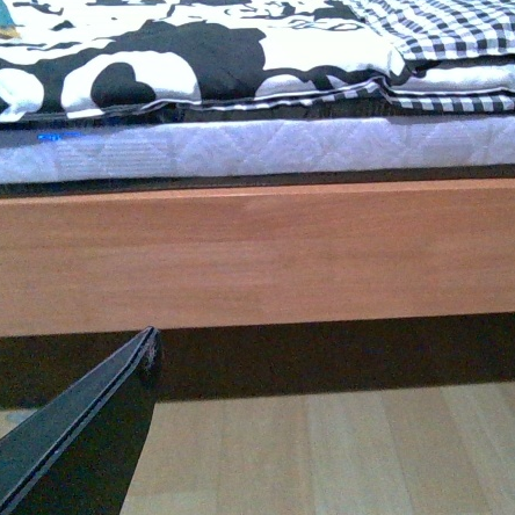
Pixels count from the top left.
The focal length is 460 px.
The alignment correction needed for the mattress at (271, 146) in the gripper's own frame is 1.9 inches left and 3.3 inches down.
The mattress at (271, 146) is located 15.5 inches from the end effector's fingertips.
